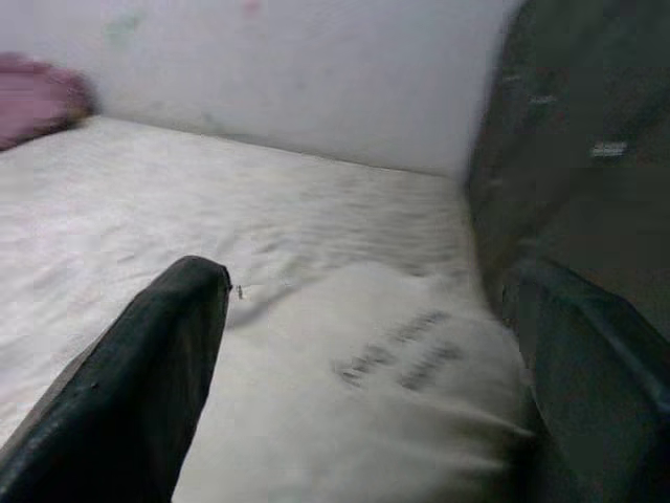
How far from the camera would you say point (401, 257) is in cm? 87.7 cm
What's the as-the-crow-flies distance from point (554, 347) to point (233, 450) in cm? 29.2 cm
farther from camera: point (554, 347) than point (422, 414)? Reply YES or NO. NO
In this photo, does point (114, 289) lie less than 40 cm from the point the shot was taken from? Reply YES or NO. NO
